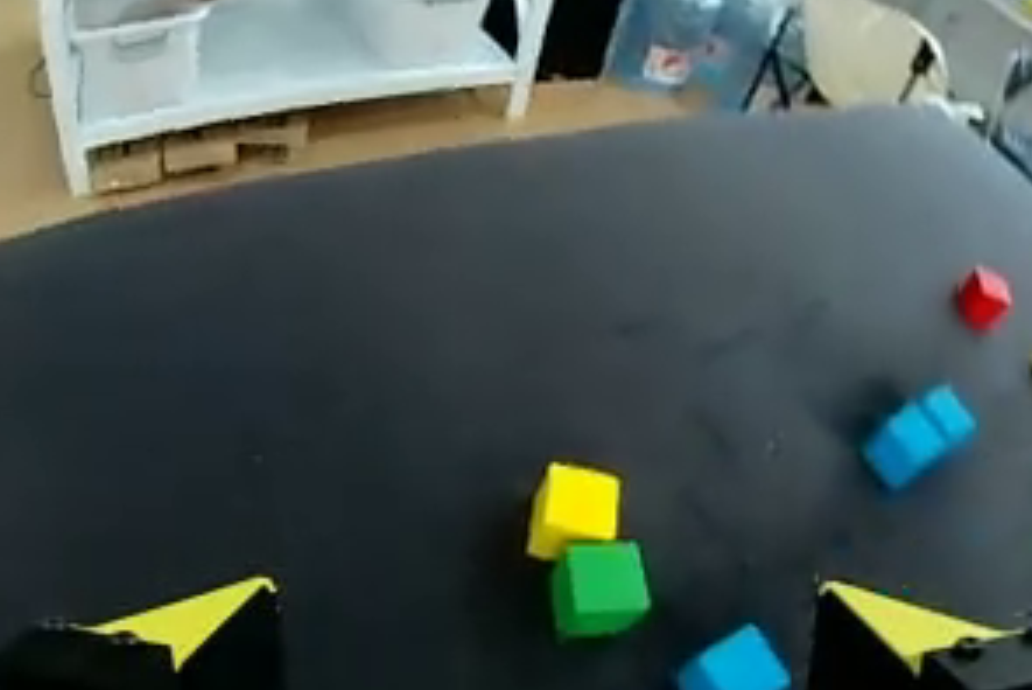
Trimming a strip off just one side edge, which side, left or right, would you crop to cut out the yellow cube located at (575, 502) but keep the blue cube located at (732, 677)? left
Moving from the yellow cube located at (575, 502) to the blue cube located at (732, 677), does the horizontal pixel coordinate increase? yes
